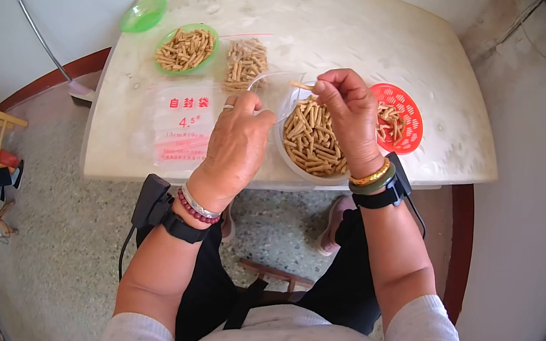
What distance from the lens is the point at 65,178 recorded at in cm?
81.5

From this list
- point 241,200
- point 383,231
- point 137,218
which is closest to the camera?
point 137,218

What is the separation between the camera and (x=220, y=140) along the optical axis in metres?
0.250

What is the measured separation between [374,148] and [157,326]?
35.3 cm

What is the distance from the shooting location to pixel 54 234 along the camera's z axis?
76.9 cm

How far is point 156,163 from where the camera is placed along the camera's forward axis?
41.3 cm

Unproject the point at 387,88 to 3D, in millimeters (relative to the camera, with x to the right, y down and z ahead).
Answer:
(273, -191, 441)

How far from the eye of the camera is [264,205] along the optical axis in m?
0.861

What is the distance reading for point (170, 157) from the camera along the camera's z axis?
1.376 ft

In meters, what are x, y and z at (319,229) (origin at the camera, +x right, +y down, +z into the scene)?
(0.190, 0.236, 0.858)

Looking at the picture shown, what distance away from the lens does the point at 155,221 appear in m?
0.242

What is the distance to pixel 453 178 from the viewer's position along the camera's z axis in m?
0.468

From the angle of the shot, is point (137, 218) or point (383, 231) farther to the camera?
point (383, 231)

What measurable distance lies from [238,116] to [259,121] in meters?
0.025

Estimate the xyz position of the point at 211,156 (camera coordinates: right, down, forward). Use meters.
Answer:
(-0.072, -0.017, 0.255)

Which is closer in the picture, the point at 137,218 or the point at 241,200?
the point at 137,218

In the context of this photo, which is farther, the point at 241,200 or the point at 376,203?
the point at 241,200

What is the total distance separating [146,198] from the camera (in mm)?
240

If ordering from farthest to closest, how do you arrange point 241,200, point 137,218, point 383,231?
1. point 241,200
2. point 383,231
3. point 137,218

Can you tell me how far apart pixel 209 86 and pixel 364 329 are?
24.14 inches

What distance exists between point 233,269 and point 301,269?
10.75 inches

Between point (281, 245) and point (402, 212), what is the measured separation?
63.5 centimetres

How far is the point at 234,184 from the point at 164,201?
0.300 ft
